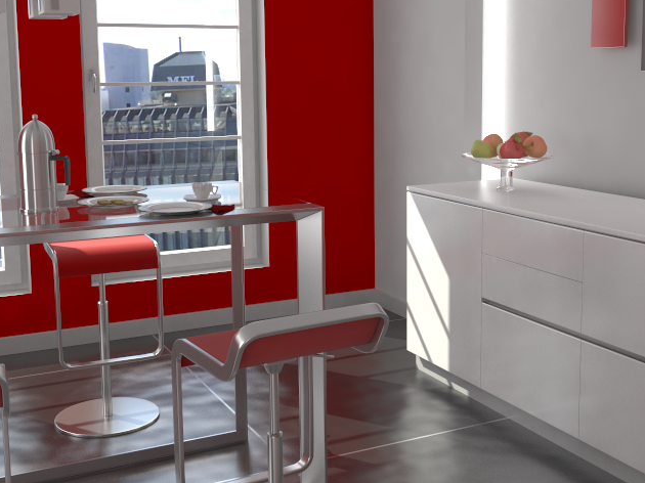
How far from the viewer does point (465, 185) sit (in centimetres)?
416

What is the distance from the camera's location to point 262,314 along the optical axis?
5.26 metres

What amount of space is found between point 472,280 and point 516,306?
0.30 metres

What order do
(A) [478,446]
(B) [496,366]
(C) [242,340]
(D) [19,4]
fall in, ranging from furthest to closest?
(D) [19,4], (B) [496,366], (A) [478,446], (C) [242,340]

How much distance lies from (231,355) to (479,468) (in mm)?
1547

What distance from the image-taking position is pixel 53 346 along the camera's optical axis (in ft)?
15.7

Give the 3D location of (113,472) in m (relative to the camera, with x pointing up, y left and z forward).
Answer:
(-0.82, 0.74, 3.31)

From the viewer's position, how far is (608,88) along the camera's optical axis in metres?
3.88

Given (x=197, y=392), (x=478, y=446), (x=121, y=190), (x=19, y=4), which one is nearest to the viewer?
(x=121, y=190)

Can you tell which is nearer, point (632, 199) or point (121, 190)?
point (121, 190)

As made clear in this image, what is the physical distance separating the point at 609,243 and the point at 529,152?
3.11 feet

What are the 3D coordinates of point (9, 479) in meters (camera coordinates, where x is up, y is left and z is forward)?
(-0.57, 0.74, 2.23)

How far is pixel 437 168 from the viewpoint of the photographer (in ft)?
15.8

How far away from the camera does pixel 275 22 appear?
16.5 ft

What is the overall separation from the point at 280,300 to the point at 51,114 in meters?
1.65

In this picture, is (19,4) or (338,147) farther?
(338,147)

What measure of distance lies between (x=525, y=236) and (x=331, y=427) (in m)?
1.08

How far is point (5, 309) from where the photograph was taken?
466cm

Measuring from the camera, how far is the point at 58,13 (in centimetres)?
266

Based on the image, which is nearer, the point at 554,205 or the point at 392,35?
the point at 554,205

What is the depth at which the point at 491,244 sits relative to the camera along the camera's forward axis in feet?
11.9

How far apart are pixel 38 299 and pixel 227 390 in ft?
4.11

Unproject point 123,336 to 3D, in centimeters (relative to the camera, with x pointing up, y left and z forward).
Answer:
(-50, 106, 493)
